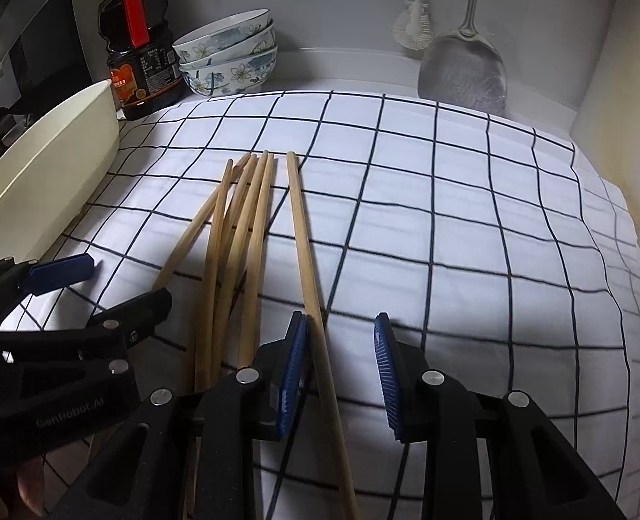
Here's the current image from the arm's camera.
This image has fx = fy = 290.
Query: Measured from the camera, is point column 312, row 257 farther than point column 224, row 33? Return JSON.
Result: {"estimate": false}
Query: Measured from the camera, is point column 384, row 464 farther than point column 378, row 201? Return JSON.
Result: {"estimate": false}
Query: Measured from the camera, is point column 192, row 51 farther than point column 185, row 377? Return JSON.
Result: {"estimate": true}
Query: What distance is point column 464, row 94 from the camera at in centimeters? Return JSON.
Result: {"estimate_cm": 20.7}
Query: Determine the distance from point column 384, row 464 to point column 224, row 33. Measure in centimeters. Return JSON.
Result: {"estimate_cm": 33.8}
Query: Distance between point column 378, row 201 and point column 312, row 257 please
Measure in centimeters. Return JSON.
Result: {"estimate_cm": 5.8}
